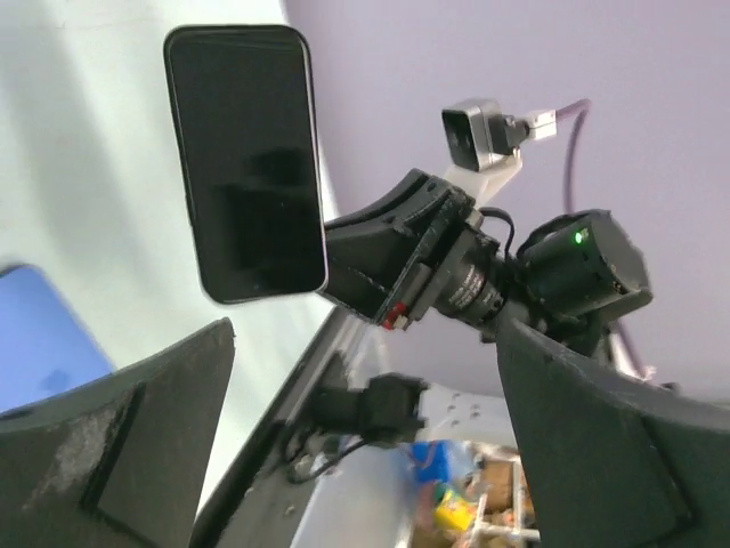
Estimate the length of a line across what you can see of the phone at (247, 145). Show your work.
Real span ≈ 13.5 cm
Opposite edges: (233, 26), (266, 296)
Span in pixels = sqrt((266 - 233)^2 + (296 - 26)^2) = 272 px
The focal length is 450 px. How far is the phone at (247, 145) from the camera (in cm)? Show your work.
Depth = focal length * real span / span in pixels = 450 * 13.5 / 272 = 22.3 cm
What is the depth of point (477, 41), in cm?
63.6
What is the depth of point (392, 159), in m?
0.749
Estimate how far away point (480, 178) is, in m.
0.286
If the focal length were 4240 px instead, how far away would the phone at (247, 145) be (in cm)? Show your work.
Depth = focal length * real span / span in pixels = 4240 * 13.5 / 272 = 210.4 cm
